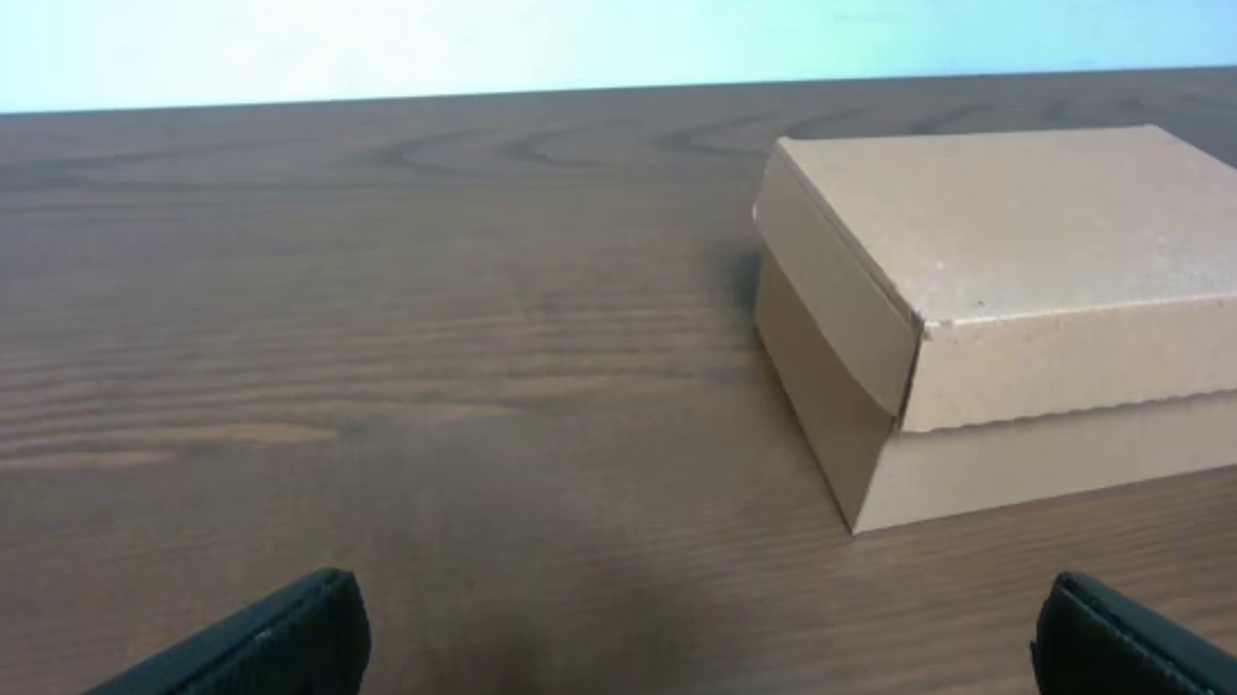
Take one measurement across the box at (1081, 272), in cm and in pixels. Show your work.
Real size ≈ 15.9 cm
Opposite edges: (1076, 131), (1090, 489)
Apparent size = sqrt((1090 - 1076)^2 + (489 - 131)^2) = 358 px
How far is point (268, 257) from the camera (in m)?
0.39
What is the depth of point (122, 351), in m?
0.33
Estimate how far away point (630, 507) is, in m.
0.28
